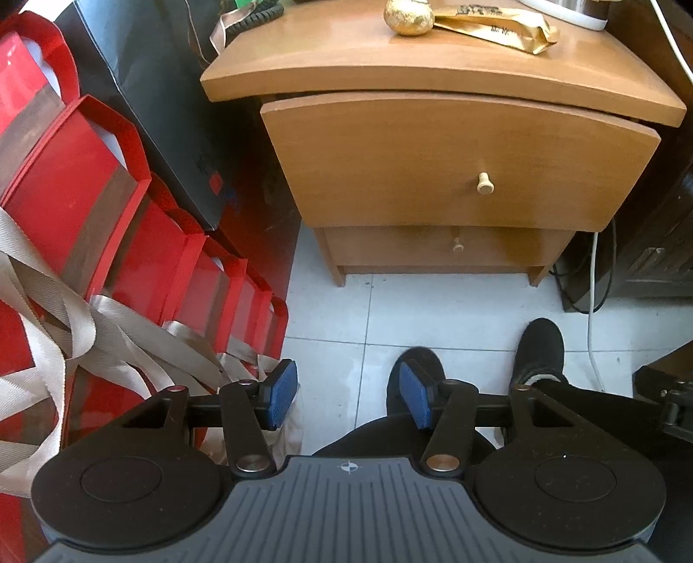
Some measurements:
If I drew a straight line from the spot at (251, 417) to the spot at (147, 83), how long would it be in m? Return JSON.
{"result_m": 0.264}

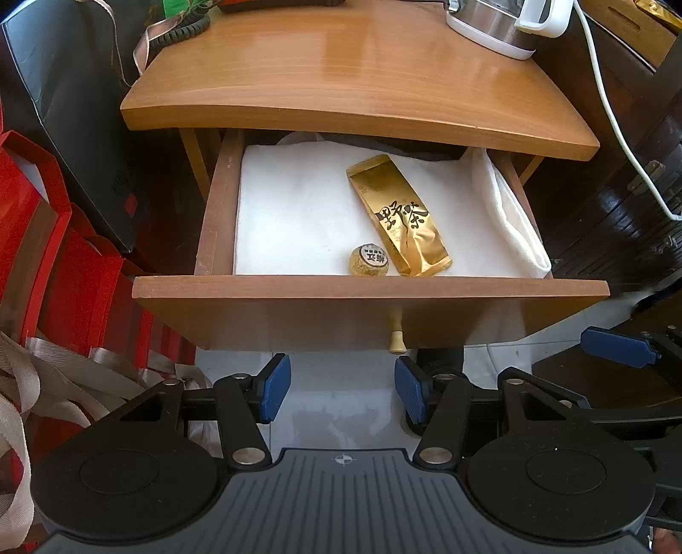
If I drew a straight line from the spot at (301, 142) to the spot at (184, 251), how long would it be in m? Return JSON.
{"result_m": 0.334}

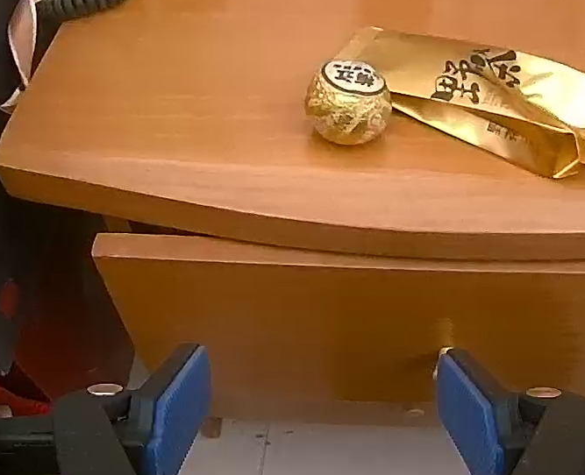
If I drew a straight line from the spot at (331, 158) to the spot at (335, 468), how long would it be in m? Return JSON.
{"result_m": 0.461}

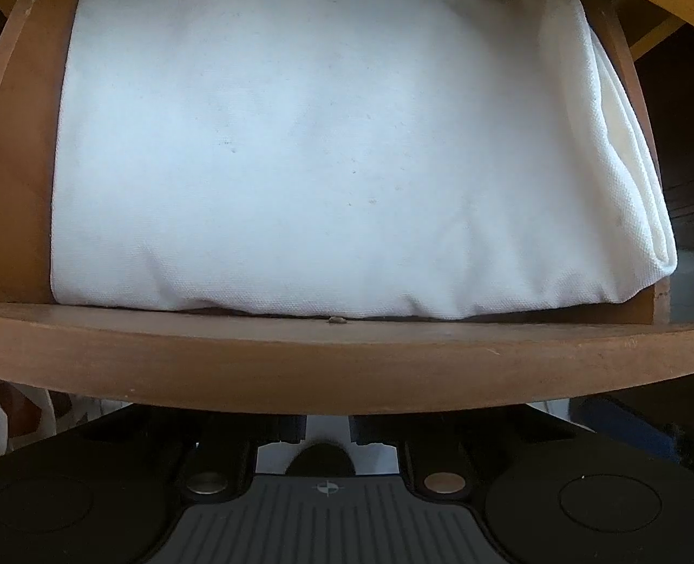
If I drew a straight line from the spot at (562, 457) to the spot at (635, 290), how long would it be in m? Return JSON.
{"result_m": 0.117}

